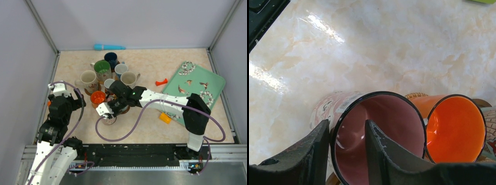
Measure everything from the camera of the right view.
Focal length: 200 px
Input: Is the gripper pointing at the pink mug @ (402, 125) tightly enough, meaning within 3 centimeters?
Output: nope
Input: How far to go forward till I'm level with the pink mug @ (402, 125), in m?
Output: about 0.025 meters
